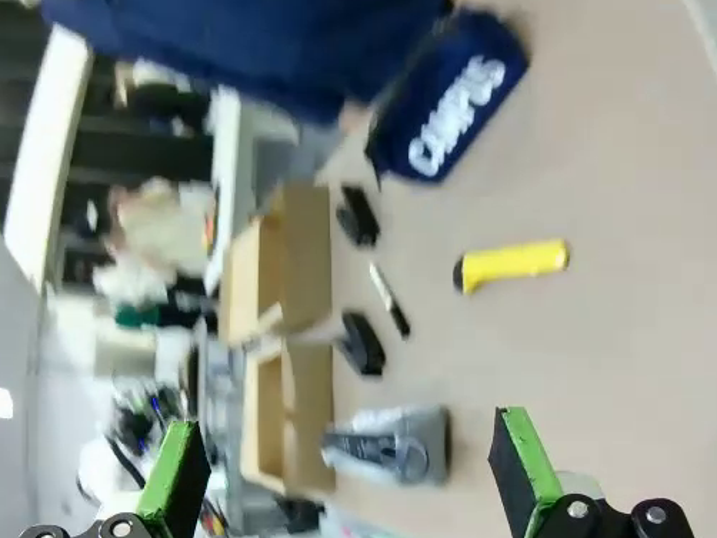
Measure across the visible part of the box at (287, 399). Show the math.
Physical size ≈ 24.3 cm
Edges: (287, 343), (287, 494)
Apparent size = 494 - 343 = 151 px
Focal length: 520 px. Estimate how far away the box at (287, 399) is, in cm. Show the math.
Depth = focal length * physical size / apparent size = 520 * 24.3 / 151 = 83.7 cm
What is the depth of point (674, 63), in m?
0.28
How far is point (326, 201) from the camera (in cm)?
90.8
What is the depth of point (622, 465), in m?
0.31
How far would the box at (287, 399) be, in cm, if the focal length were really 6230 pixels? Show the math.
Depth = focal length * physical size / apparent size = 6230 * 24.3 / 151 = 1002.6 cm
